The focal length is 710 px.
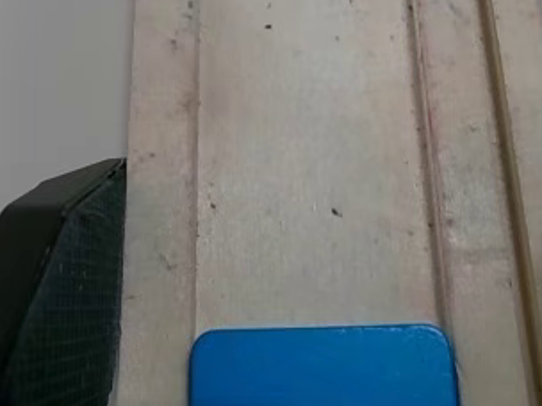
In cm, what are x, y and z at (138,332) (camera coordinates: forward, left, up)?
(9.3, 1.7, -1.7)

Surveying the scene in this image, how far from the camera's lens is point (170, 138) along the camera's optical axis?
103 millimetres

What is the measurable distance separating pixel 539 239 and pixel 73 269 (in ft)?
0.20

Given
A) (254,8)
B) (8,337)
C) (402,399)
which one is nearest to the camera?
(8,337)

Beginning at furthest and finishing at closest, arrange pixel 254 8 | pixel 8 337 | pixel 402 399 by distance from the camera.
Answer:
1. pixel 254 8
2. pixel 402 399
3. pixel 8 337

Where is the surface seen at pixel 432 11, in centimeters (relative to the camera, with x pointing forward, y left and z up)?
(10.6, -2.5, 3.0)

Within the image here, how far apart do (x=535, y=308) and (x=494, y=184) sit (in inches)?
0.71

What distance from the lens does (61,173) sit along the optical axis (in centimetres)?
9.8

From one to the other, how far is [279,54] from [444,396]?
0.05 meters

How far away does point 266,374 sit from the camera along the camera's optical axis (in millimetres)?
90

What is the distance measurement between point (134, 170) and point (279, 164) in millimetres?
21

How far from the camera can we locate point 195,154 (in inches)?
4.02

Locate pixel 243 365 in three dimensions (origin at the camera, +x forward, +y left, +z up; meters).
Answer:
(0.090, 0.003, -0.020)

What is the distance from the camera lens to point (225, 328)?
0.09m

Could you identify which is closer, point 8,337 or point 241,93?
point 8,337

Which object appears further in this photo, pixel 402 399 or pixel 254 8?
pixel 254 8

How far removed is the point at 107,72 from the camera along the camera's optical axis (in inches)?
4.25

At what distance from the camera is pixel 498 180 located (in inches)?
3.91

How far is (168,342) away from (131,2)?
0.178ft

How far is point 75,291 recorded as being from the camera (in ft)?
0.26

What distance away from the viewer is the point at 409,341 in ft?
0.30

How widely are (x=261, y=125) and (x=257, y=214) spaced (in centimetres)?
1.4
